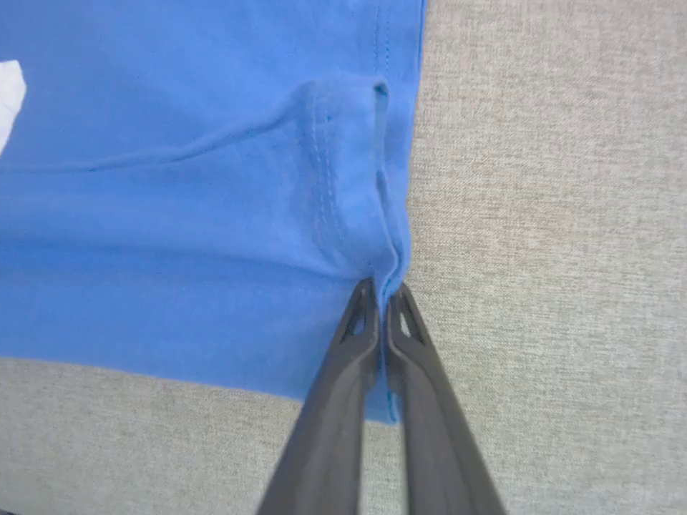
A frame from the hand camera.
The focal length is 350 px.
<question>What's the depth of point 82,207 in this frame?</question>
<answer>5.7 in.</answer>
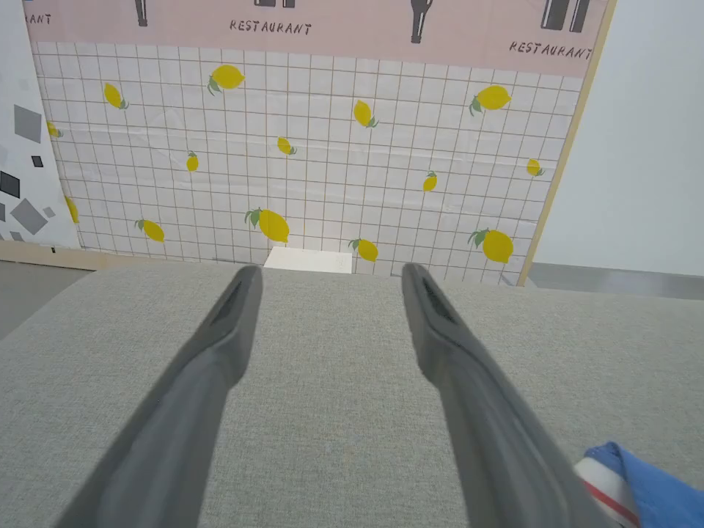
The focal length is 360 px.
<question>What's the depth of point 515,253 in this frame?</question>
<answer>39.2 in.</answer>
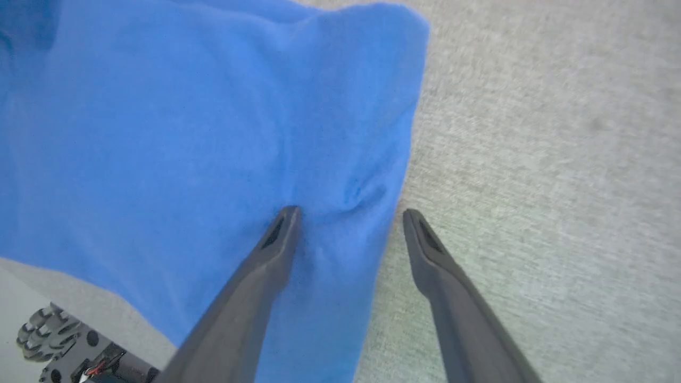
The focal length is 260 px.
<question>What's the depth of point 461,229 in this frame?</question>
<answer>4.0 in.</answer>
